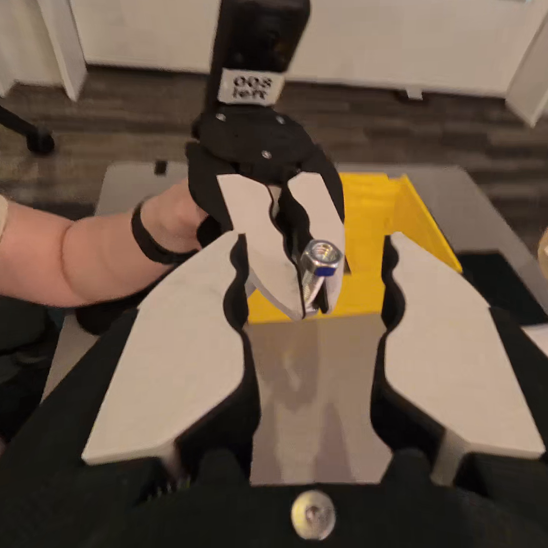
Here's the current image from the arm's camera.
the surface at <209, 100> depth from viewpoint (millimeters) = 250
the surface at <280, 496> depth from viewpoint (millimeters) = 54
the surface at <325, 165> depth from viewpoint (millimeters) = 239
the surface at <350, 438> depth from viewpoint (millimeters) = 421
